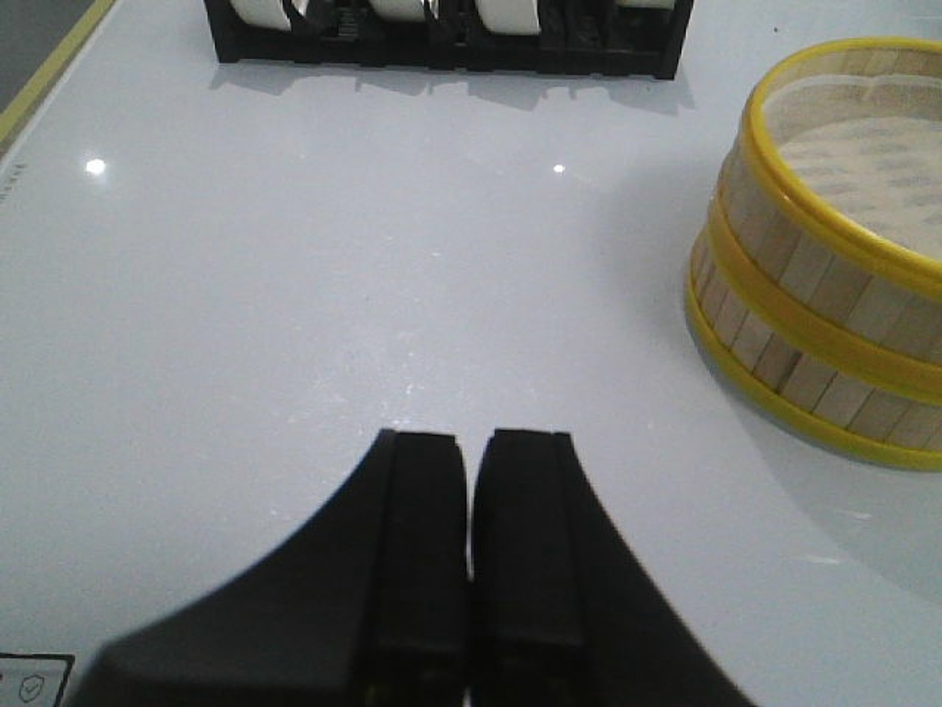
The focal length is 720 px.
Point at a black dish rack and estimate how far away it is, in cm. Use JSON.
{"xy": [604, 37], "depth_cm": 63.2}
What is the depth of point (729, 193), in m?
0.394
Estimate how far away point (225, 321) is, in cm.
43.7
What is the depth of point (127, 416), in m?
0.391
